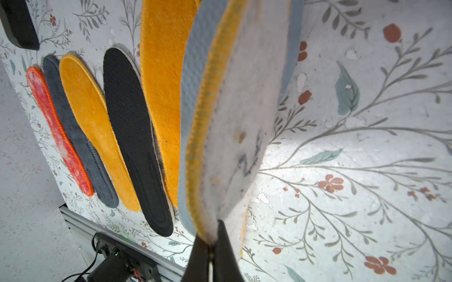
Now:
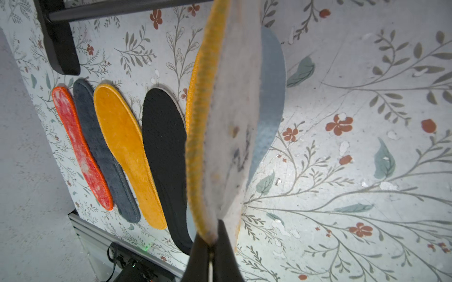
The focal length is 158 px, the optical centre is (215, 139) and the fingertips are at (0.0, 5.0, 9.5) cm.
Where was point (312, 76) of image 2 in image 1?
out of view
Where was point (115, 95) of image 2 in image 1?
[78, 65]
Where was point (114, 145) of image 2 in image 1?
[83, 121]
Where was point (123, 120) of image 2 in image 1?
[88, 91]
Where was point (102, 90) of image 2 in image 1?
[65, 62]
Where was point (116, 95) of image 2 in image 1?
[79, 65]
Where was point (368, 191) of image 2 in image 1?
[333, 133]
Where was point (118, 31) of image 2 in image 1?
out of view
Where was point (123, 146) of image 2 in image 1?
[91, 120]
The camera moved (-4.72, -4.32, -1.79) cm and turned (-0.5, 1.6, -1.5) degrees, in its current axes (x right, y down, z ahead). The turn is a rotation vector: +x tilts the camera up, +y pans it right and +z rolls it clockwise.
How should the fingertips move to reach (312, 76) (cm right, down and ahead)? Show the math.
In image 1: out of view, so can't triangulate
Depth ≈ 12.4 cm
Right of the camera ≈ 7.7 cm
Down from the camera ≈ -4.6 cm
Offset = (right, down, depth) - fingertips = (7.7, -4.6, 12.4) - (0.0, 5.0, 9.5) = (7.7, -9.6, 2.9) cm
Between the fingers? no
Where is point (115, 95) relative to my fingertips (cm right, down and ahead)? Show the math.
In image 1: (78, 65)
Lens distortion: small
Without the rotation = (78, 65) rotated by (0.5, -1.6, 1.5) degrees = (72, 58)
Disparity in x = 72 - 115 = -43 px
Pixels from centre = 72 - 215 = -143 px
Depth = (focal length * move right - pixels from centre * move ahead) / disparity = (158 * (-4.72) - (-143) * (-1.79)) / (-43) = (-745.76 - 255.97) / (-43) = -1001.73 / (-43) = 23.3 cm
Right of the camera ≈ -14.7 cm
Down from the camera ≈ -6.1 cm
Offset = (right, down, depth) - fingertips = (-14.7, -6.1, 23.3) - (0.0, 5.0, 9.5) = (-14.7, -11.1, 13.8) cm
Between the fingers? no
